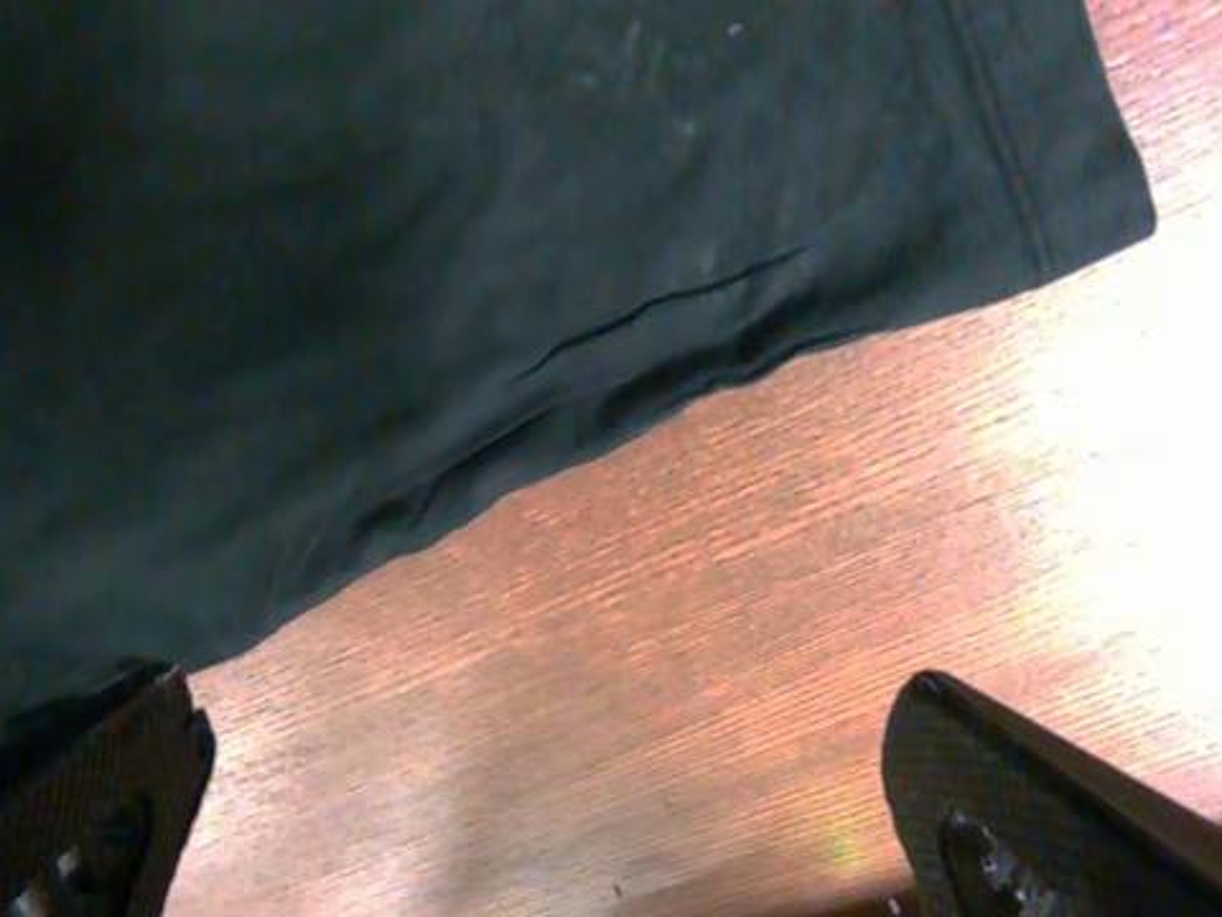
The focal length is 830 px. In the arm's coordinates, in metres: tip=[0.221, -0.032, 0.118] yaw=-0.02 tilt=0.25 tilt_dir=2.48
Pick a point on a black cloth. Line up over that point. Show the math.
Black cloth: pixel (225, 276)
Where the gripper would land: (644, 451)
Gap right in the image ≈ -0.117 m
Gap up in the image ≈ 0.045 m
Image right, in the arm's axes = (cos(yaw), sin(yaw)) = (cos(-0.02), sin(-0.02)) = (1.000, -0.020)
Image up, in the arm's axes = (-sin(yaw), cos(yaw)) = (0.020, 1.000)
Move = gap right * image right + gap up * image up = -0.117 * (1.000, -0.020) + 0.045 * (0.020, 1.000) = (-0.116, 0.047) m
Target = tip + move = (0.221, -0.032) + (-0.116, 0.047) = (0.105, 0.015) m
Length of the move = sqrt((-0.116)^2 + 0.047^2) = 0.125 m
Lined up before the move (within 0.02 m)? 0.125 >= 0.02, so no
